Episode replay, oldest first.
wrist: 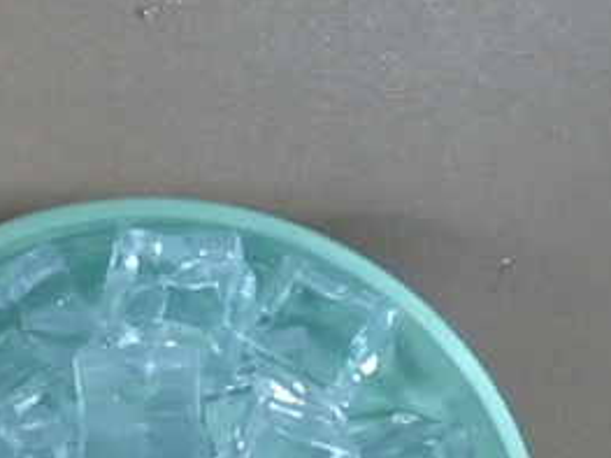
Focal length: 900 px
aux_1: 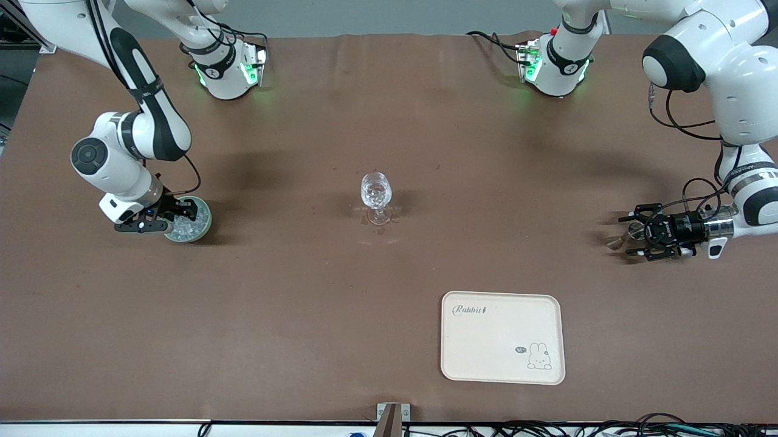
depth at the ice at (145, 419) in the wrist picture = 16.0 cm
